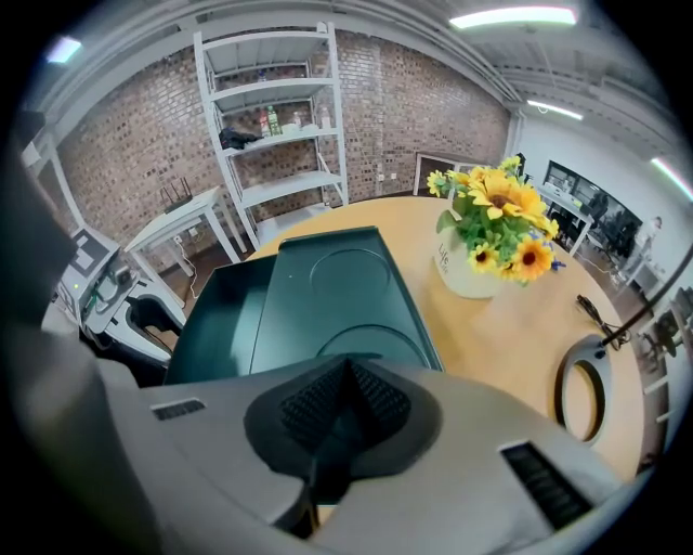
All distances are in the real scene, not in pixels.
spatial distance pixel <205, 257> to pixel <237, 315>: 7.3 feet
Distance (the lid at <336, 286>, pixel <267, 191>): 4.9 feet
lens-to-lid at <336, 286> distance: 0.5 feet
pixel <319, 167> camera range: 5.6 feet
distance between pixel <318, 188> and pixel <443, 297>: 6.8 feet
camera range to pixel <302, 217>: 5.8 feet
